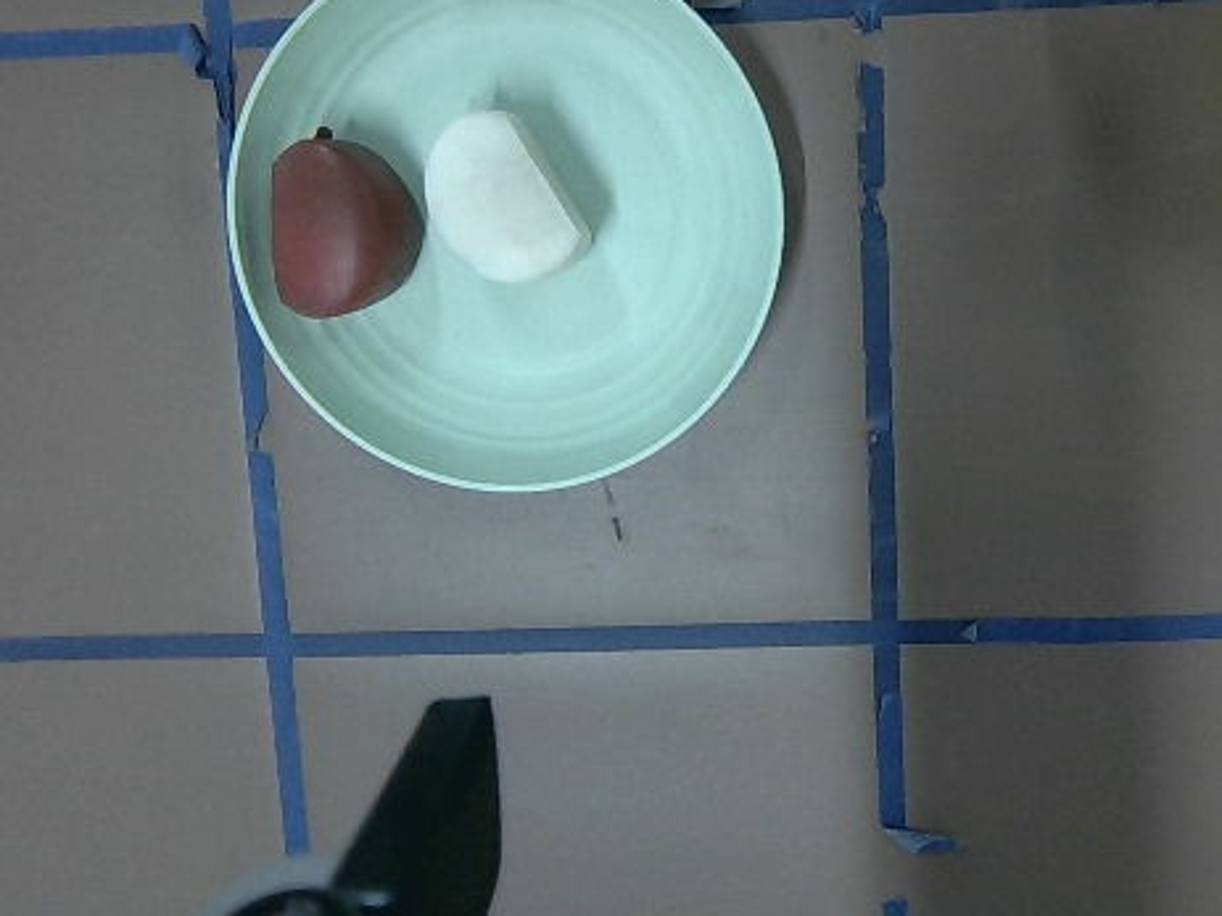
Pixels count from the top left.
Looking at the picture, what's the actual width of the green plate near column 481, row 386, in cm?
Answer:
19.9
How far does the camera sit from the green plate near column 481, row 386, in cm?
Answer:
46.6
